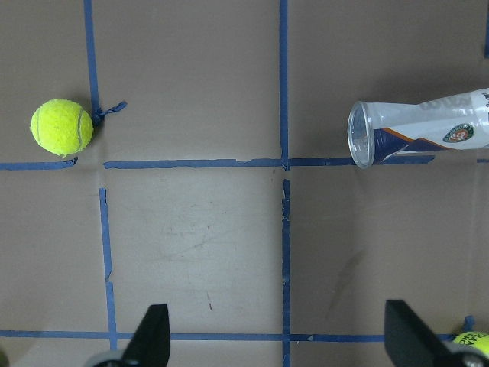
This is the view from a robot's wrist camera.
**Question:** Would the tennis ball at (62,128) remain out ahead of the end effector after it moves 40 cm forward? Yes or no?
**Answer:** no

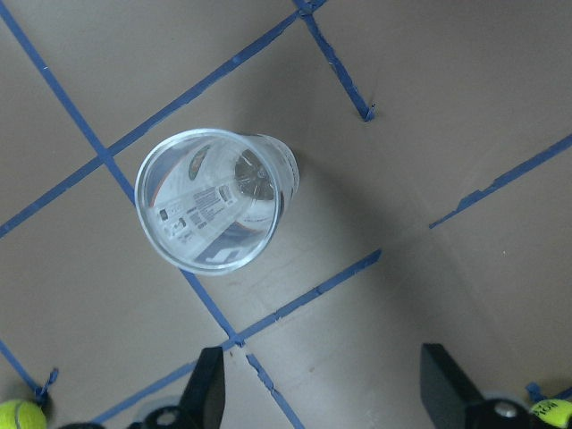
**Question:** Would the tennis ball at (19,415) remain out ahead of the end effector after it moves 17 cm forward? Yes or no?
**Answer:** yes

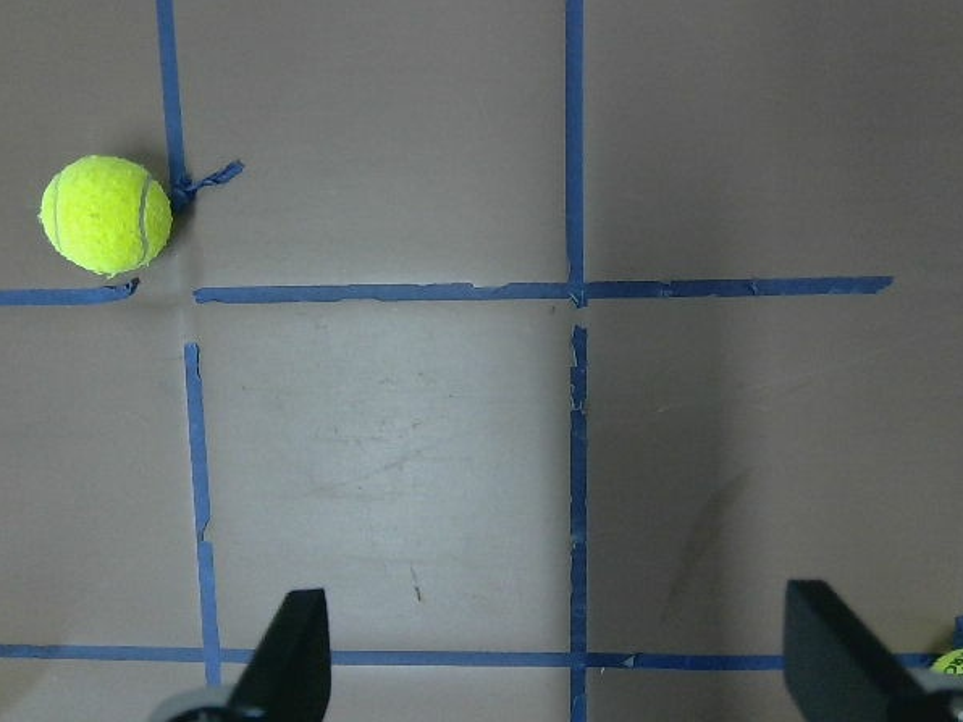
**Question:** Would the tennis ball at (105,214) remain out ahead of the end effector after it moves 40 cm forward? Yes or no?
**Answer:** no

